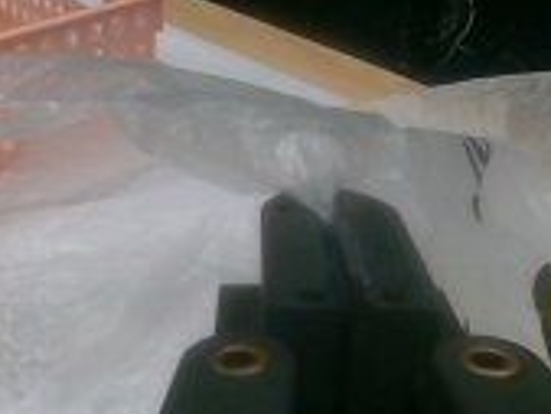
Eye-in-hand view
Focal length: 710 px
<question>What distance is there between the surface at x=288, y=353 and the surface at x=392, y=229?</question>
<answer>3 cm</answer>
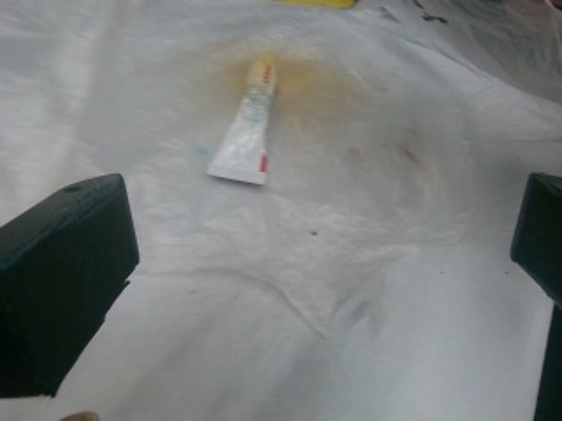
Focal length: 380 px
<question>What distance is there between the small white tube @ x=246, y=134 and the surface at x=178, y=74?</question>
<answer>8 cm</answer>
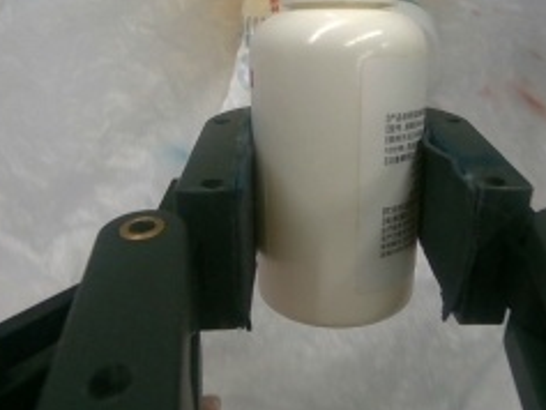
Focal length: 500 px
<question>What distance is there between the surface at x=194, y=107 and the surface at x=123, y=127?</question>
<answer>3 cm</answer>
